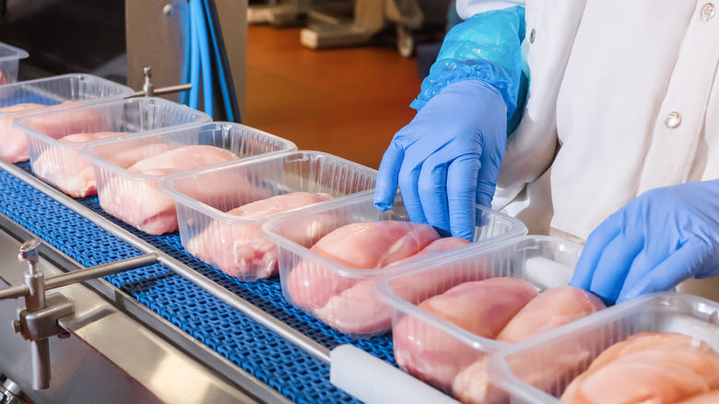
Would a 0.17 m slot accommodate the blue latex glove @ x=446, y=158 widthwise? Yes or no? yes
The blue latex glove @ x=446, y=158 is how far from the camera? roughly 0.984 m
Planning a pinch grasp on the blue disposable sleeve cover: how wide is it? roughly 0.138 m
How long is the clear plastic tray @ x=347, y=277 from one end to the other? roughly 0.207 m
What depth would a depth sensor at the camera report for the raw chicken breast @ x=375, y=311? roughly 0.871 m
